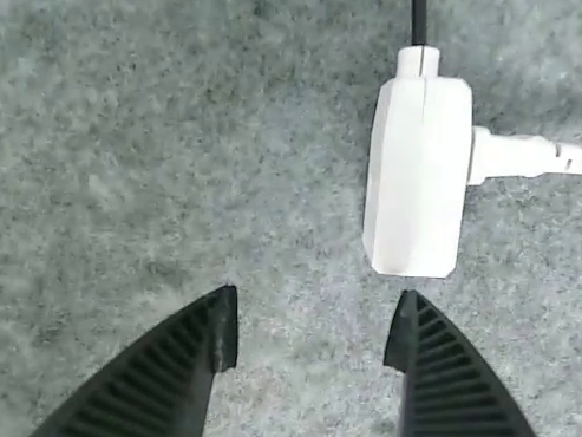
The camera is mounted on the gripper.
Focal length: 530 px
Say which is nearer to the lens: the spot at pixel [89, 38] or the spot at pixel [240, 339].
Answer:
spot at pixel [89, 38]
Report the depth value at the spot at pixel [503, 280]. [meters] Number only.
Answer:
0.174
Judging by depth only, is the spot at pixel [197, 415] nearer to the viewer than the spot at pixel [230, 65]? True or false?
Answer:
True
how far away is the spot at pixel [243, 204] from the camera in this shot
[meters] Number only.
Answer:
0.161
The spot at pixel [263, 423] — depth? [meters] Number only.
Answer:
0.184
